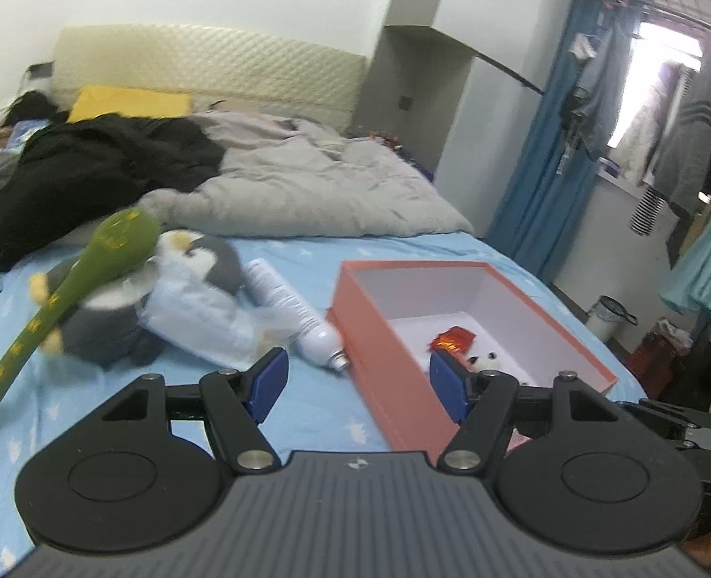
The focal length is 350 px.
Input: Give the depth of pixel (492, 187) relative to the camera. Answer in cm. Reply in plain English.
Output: Depth: 225.2 centimetres.
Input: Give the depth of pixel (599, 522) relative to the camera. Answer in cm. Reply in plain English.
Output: Depth: 3.7 centimetres.
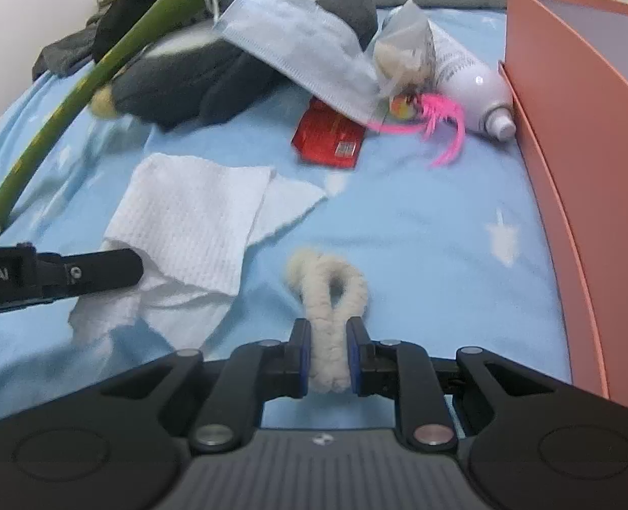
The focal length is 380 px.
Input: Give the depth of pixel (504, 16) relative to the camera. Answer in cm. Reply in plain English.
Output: Depth: 42.2 centimetres.
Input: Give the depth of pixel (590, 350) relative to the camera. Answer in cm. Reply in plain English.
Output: Depth: 12.9 centimetres.
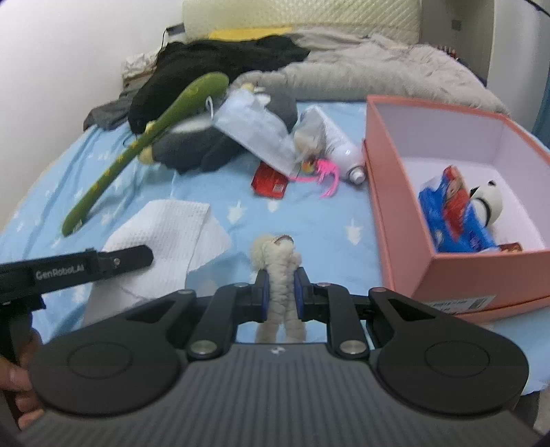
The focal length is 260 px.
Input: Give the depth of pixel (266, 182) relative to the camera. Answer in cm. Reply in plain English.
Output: Depth: 40.7 centimetres.
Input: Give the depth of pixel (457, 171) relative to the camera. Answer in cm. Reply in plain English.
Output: Depth: 22.9 centimetres.
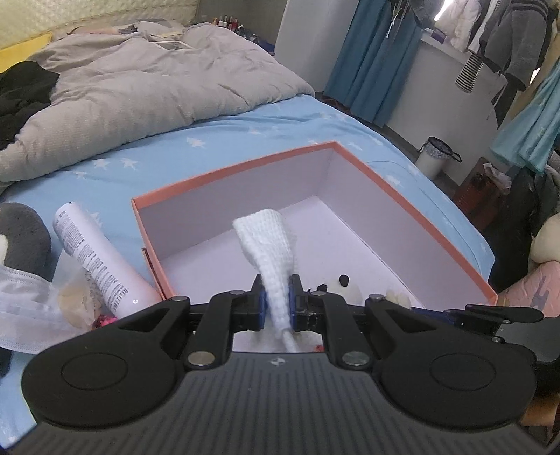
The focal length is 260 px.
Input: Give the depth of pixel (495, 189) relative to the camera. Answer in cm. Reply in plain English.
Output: Depth: 108.4 centimetres.
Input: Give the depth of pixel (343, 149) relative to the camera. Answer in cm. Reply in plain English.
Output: Depth: 37.5 centimetres.
